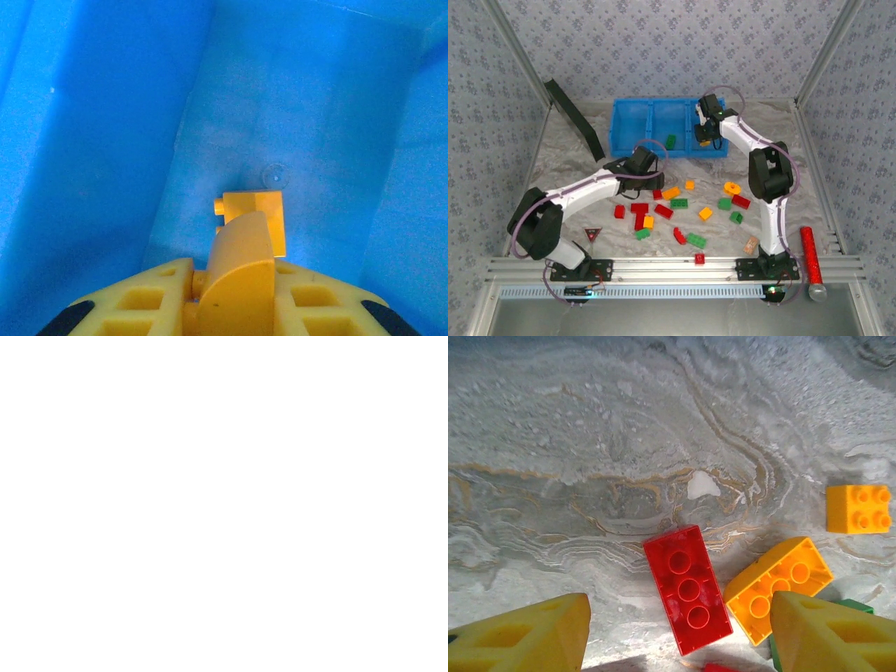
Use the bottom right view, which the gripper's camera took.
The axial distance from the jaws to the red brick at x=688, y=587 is 1.9 inches.
